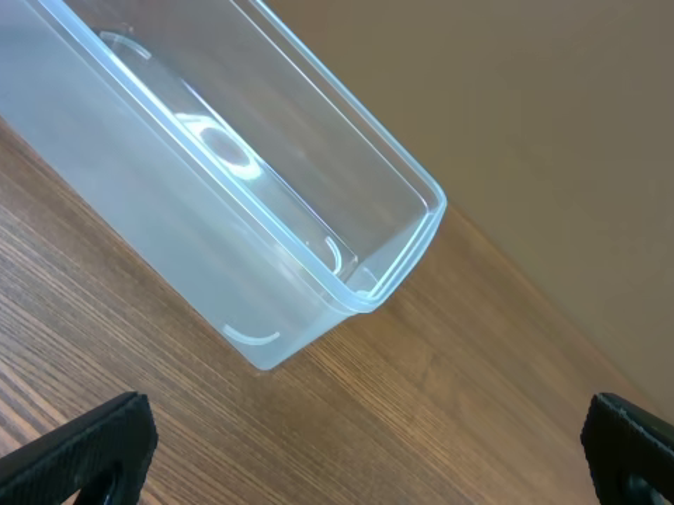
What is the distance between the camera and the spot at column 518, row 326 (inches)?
The range from the camera to the spot at column 518, row 326 is 21 inches.
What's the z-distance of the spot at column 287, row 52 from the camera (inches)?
Along the camera's viewing axis, the spot at column 287, row 52 is 14 inches out.
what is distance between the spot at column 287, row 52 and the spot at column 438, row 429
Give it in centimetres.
The real-world distance between the spot at column 287, row 52 and the spot at column 438, row 429 is approximately 31 centimetres.
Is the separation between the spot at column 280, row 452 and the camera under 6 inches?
No.
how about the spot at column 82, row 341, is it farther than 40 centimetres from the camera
No.
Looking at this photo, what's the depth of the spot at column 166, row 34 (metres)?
Seen from the camera, the spot at column 166, row 34 lies at a depth of 0.40 metres.
